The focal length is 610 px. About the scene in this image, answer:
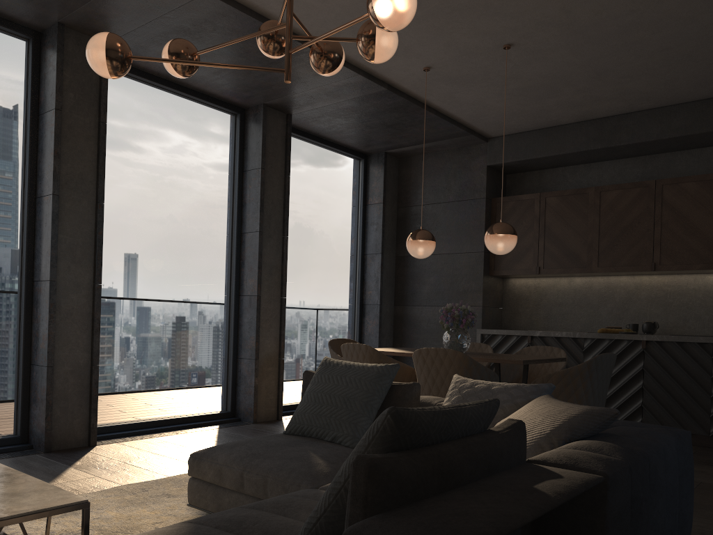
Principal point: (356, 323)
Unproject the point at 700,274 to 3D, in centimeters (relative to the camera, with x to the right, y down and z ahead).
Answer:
(328, -47, 587)

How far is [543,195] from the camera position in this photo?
21.3 feet

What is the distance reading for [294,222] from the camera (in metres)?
6.54

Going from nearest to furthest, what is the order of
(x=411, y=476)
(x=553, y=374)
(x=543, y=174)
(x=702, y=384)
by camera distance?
(x=411, y=476) < (x=553, y=374) < (x=702, y=384) < (x=543, y=174)

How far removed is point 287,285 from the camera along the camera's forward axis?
6482mm

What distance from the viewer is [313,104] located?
5.77m

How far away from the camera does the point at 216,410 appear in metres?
5.81

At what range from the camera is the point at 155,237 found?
526cm

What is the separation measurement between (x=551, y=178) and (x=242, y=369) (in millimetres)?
3945

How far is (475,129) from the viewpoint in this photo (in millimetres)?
6474

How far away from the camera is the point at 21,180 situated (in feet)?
14.4

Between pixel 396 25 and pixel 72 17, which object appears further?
pixel 72 17

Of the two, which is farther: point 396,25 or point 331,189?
point 331,189

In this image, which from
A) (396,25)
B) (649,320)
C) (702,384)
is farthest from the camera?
(649,320)

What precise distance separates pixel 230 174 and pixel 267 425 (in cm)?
240

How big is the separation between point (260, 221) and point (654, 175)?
3.93 meters

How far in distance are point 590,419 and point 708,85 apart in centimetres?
430

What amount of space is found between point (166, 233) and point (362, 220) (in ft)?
8.88

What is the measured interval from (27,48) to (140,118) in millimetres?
939

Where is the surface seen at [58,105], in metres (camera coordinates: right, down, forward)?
(-2.09, -1.53, 4.30)

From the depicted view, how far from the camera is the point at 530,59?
15.6 ft

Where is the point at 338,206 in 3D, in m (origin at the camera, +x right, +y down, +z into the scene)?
(-0.20, -1.35, 7.09)

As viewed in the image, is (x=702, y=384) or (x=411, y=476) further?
(x=702, y=384)
